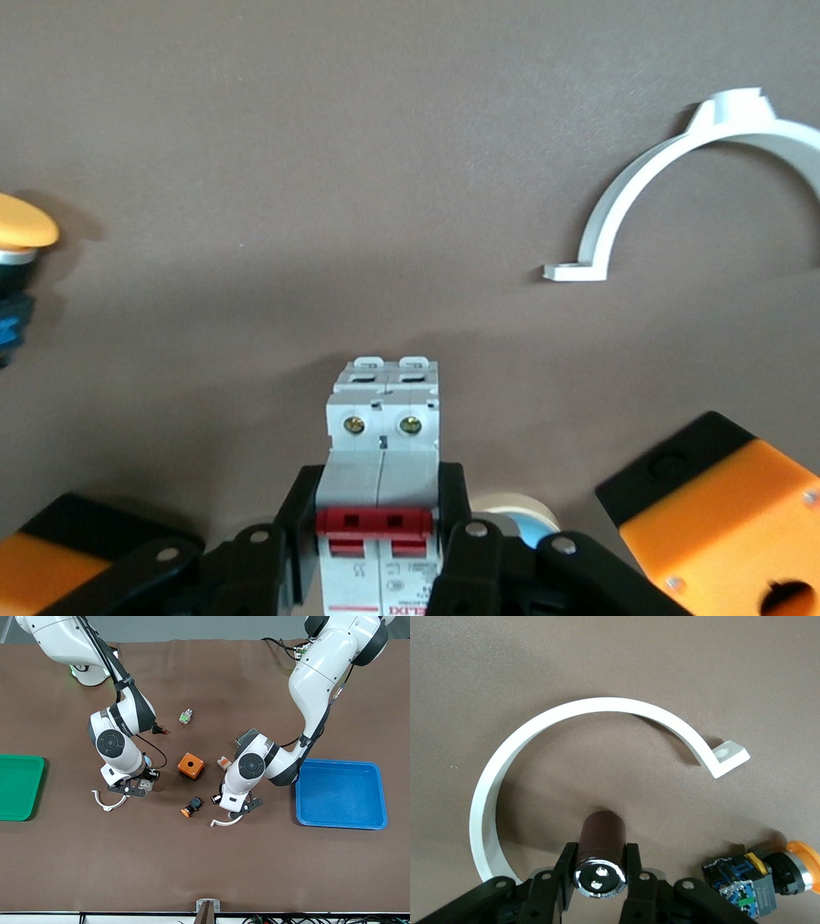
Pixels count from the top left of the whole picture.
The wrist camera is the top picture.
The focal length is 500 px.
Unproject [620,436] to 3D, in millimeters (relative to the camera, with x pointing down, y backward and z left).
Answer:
(61, -237, -100)

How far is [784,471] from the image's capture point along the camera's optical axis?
0.18 m

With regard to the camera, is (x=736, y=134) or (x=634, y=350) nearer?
(x=736, y=134)

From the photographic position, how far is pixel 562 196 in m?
0.21

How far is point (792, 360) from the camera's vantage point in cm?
22.9

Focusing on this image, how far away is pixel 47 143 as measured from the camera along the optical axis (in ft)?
0.70

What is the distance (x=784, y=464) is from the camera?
0.616 feet

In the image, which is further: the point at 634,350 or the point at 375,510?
the point at 634,350

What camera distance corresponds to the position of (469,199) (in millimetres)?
215

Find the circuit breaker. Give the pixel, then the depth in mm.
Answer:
(382, 443), 156 mm

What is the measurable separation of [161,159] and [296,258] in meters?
0.07

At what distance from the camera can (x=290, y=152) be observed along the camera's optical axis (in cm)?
21.2

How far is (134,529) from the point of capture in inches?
9.42

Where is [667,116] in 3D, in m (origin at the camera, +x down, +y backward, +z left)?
(-0.082, -0.208, -0.107)

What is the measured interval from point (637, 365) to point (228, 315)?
0.624ft

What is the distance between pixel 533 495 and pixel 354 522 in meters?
0.14

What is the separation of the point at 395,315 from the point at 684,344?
13.4 cm
